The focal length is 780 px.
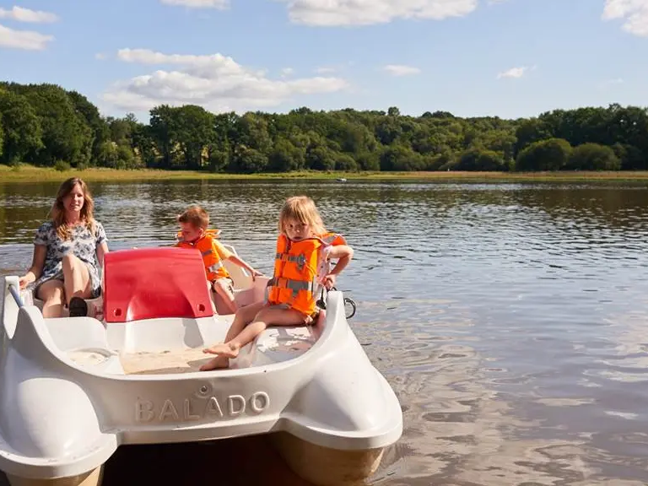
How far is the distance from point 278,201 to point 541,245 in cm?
2261

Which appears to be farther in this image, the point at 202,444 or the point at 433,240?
the point at 433,240

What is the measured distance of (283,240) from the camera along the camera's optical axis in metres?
5.66

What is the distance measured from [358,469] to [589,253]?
43.9 feet

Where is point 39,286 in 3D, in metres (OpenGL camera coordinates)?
(-2.54, -0.39, -6.88)

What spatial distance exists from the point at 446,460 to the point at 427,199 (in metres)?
37.3

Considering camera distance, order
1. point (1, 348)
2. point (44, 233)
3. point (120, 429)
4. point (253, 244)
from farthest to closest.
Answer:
point (253, 244)
point (44, 233)
point (1, 348)
point (120, 429)

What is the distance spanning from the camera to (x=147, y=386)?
13.4 ft

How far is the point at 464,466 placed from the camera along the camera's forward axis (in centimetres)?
518

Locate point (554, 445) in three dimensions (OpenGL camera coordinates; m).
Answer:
(1.63, -1.43, -5.57)

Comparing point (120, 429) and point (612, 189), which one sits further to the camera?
point (612, 189)

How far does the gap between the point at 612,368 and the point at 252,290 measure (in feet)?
11.6

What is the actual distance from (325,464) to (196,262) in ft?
8.91

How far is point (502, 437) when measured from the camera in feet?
18.7

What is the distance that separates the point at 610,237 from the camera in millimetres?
20036

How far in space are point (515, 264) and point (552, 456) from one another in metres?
9.54

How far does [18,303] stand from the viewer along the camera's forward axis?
16.9ft

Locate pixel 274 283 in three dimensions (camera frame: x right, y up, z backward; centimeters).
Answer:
(-36, -29, -571)

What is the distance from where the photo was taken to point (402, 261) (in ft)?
49.3

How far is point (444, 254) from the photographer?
1624 cm

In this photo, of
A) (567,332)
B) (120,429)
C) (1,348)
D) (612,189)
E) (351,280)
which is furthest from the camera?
(612,189)

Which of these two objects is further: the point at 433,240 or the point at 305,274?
the point at 433,240

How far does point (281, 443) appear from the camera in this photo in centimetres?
492
